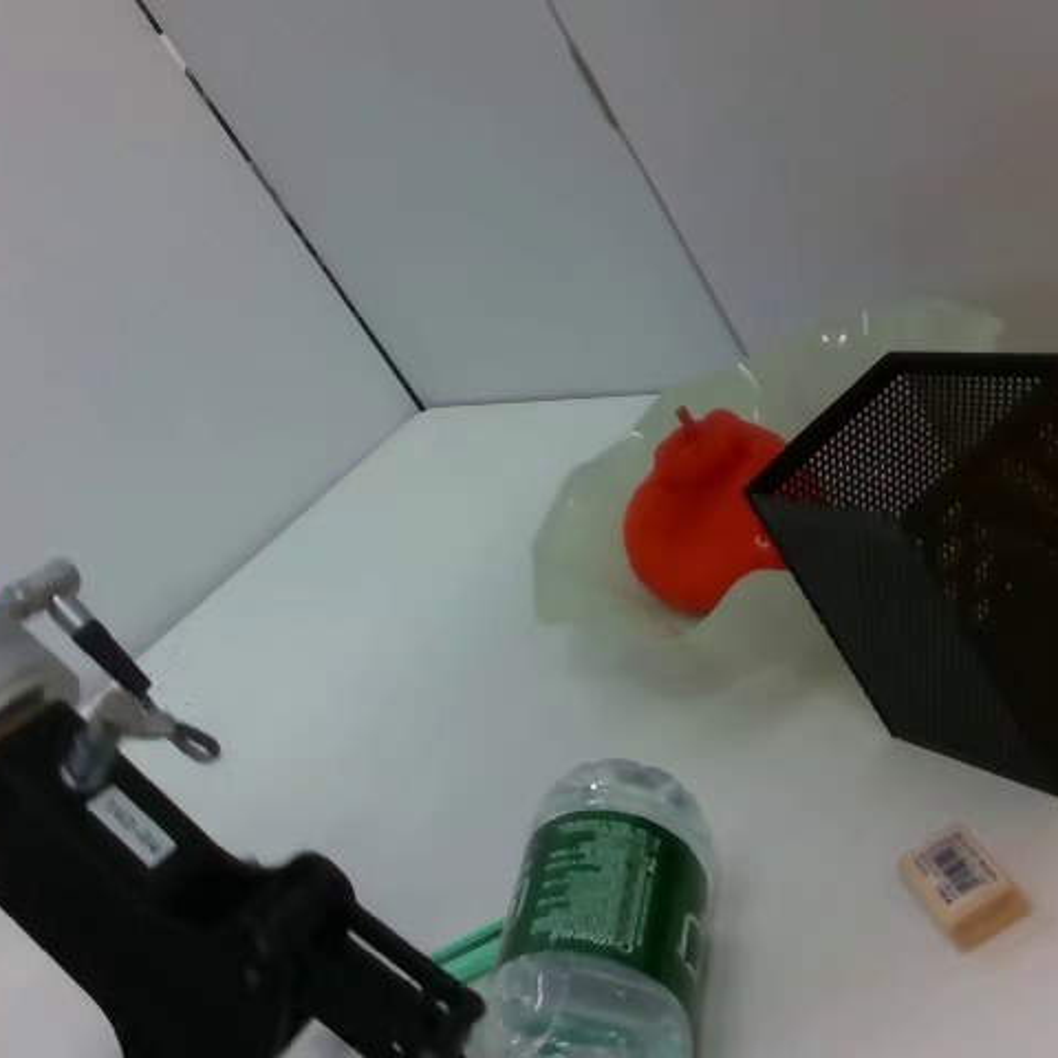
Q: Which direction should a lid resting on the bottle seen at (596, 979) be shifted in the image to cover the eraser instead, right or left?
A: Right.
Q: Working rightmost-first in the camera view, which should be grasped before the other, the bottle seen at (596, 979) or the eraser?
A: The eraser.
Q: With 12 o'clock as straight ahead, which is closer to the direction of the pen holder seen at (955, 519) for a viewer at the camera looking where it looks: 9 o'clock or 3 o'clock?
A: 3 o'clock.
